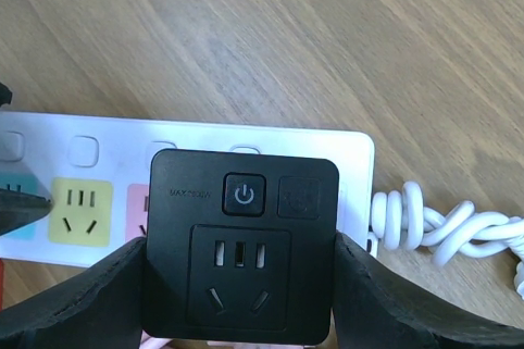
If you scatter-plot the objects' pixel coordinates on matplotlib's default y-up axes without inverting them, which of the black square adapter plug or the white power strip is plotted lower? Return JSON.
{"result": "the white power strip"}
After the black square adapter plug and the white power strip trade places, the white power strip ends up on which side of where it started in the image, right or left? Return JSON.
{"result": "right"}
Drawing a vertical divider line midway between the black square adapter plug and the white power strip, which side of it is the white power strip on, left or right? Return JSON.
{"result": "left"}
For the white power strip and the black square adapter plug to be equally far from the camera by moving only the black square adapter plug, should the black square adapter plug go toward the camera or away from the camera? Return JSON.
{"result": "away from the camera"}
Relative to the black square adapter plug, does the white power strip belong to the foreground or the background of the shot? Return JSON.
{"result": "the background"}
If this photo were turned upside down, which would then appear higher in it: the black square adapter plug or the white power strip? Return JSON.
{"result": "the black square adapter plug"}
